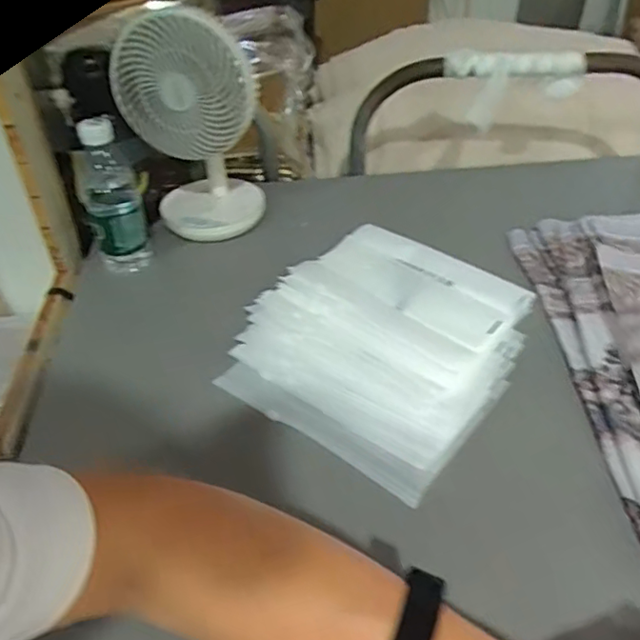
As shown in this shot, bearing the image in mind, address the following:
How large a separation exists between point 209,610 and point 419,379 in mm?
318

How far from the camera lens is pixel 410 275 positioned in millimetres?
677

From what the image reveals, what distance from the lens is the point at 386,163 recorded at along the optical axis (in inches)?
42.39

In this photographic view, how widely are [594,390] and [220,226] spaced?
1.508 ft

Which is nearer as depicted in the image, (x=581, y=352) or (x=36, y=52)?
(x=581, y=352)

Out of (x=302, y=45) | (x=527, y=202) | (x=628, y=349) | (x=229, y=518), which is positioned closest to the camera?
(x=229, y=518)

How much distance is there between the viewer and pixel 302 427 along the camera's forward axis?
20.99 inches

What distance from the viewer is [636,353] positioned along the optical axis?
0.542 m

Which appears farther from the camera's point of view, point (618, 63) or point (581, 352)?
point (618, 63)

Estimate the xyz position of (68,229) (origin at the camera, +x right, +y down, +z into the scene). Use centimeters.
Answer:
(-30.9, -11.2, 73.2)

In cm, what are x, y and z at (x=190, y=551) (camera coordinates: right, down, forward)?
(-6.4, 11.3, 29.2)

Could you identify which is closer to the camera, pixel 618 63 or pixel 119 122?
pixel 119 122

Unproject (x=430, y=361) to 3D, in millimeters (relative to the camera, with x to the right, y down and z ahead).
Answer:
(107, 40, 577)

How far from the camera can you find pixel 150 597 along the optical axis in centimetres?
29.3

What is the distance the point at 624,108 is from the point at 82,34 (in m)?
0.936

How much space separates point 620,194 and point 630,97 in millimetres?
286

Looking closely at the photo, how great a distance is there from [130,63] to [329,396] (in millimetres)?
426

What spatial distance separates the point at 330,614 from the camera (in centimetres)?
29.2

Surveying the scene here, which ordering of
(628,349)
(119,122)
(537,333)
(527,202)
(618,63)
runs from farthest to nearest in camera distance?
(527,202) > (618,63) > (119,122) > (537,333) > (628,349)

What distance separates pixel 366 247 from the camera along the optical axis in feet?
2.333

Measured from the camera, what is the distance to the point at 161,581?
29.1 cm

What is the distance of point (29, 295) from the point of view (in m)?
0.778

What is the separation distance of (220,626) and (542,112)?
1.035m
